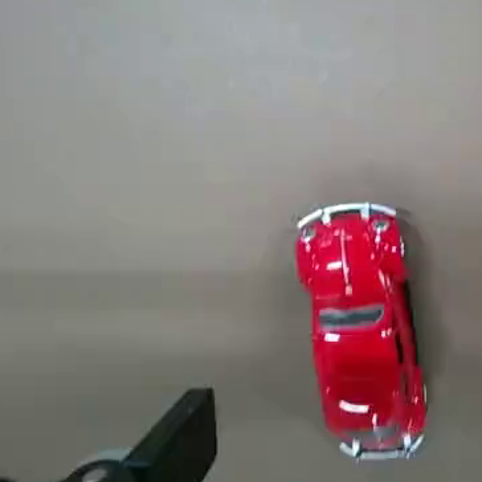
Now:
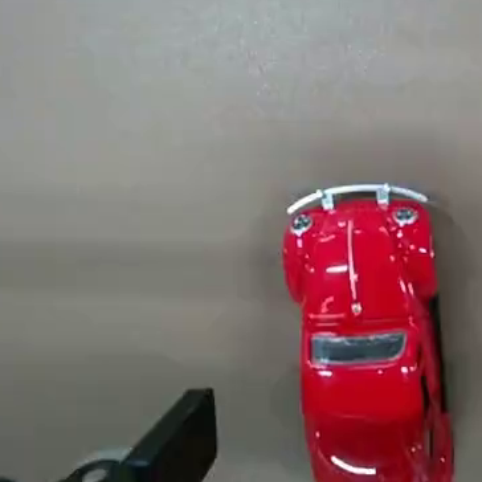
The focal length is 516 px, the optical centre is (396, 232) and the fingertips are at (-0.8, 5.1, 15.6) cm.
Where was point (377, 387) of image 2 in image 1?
[364, 344]
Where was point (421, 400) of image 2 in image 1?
[396, 354]
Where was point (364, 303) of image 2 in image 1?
[354, 288]
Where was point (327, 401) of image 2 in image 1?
[330, 357]
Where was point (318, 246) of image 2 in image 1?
[320, 250]
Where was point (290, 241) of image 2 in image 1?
[301, 247]
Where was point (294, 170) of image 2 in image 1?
[294, 195]
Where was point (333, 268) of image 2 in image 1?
[331, 264]
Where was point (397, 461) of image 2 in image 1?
[381, 398]
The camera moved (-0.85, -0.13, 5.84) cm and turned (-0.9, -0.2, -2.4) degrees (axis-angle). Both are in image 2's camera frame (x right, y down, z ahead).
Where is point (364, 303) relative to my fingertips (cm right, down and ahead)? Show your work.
Same point in image 1: (354, 288)
Lens distortion: small
Corrected for the turn = (354, 288) rotated by (0.9, 0.2, 2.4) degrees = (354, 278)
Disparity in y = 278 - 303 = -25 px
Pixels from centre = 278 - 232 = 46 px
Depth = (focal length * move down - pixels from centre * move ahead) / disparity = (516 * (-0.13) - 46 * 5.84) / (-25) = (-67.08 - 268.64) / (-25) = -335.72 / (-25) = 13.4 cm
Right of the camera = (x - centre x) * depth / focal length = (364 - 396) * 13.4 / 516 = -0.8 cm
Down from the camera = (y - centre y) * depth / focal length = (303 - 232) * 13.4 / 516 = 1.8 cm
Offset = (right, down, depth) - fingertips = (-0.8, 1.8, 13.4) - (-0.8, 5.1, 15.6) = (0.0, -3.3, -2.2) cm
Would the fingertips close on that exact spot? no
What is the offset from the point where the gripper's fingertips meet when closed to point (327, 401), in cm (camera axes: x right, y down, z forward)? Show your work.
Same point in image 1: (330, 357)
Lens distortion: small
Corrected for the turn = (330, 357) rotated by (0.9, 0.2, 2.4) degrees = (327, 346)
Disparity in y = 346 - 401 = -55 px
Pixels from centre = 346 - 232 = 114 px
Depth = (focal length * move down - pixels from centre * move ahead) / disparity = (516 * (-0.13) - 114 * 5.84) / (-55) = (-67.08 - 665.76) / (-55) = -732.84 / (-55) = 13.3 cm
Right of the camera = (x - centre x) * depth / focal length = (327 - 396) * 13.3 / 516 = -1.8 cm
Down from the camera = (y - centre y) * depth / focal length = (401 - 232) * 13.3 / 516 = 4.4 cm
Offset = (right, down, depth) - fingertips = (-1.8, 4.4, 13.3) - (-0.8, 5.1, 15.6) = (-1.0, -0.7, -2.3) cm
Would the fingertips close on that exact spot? yes
